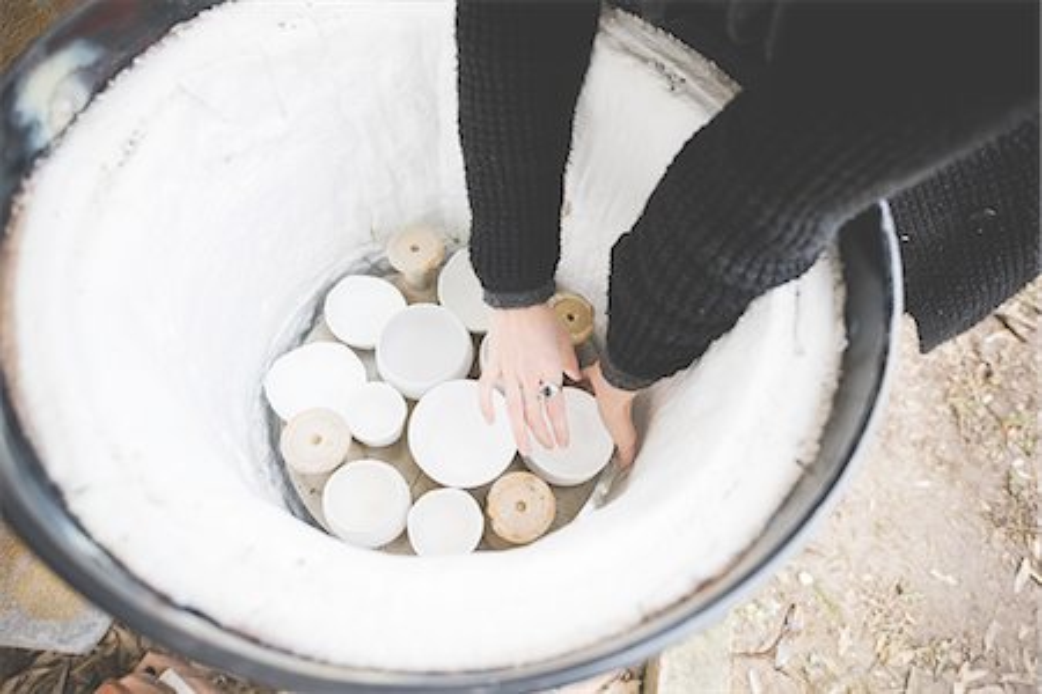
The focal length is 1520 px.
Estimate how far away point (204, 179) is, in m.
1.50
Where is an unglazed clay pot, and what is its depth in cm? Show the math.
Location: (424, 350)
Edges: (380, 371), (466, 329)
Apparent size = √((466 - 380)² + (371 - 329)²) = 96 px
True size ≈ 10.8 cm
Depth = focal length · true size / apparent size = 1520 · 10.8 / 96 = 171.0 cm
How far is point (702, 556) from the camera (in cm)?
125.2
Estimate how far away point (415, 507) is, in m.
1.63
